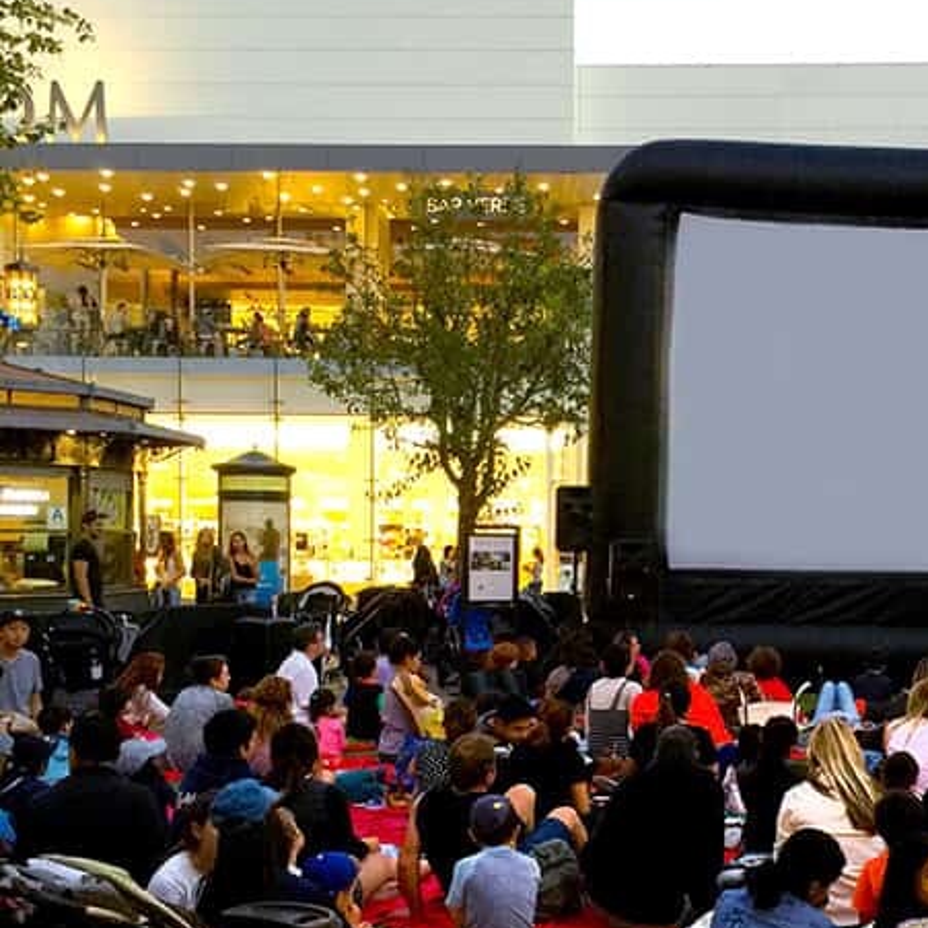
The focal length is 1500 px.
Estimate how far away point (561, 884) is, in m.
7.06
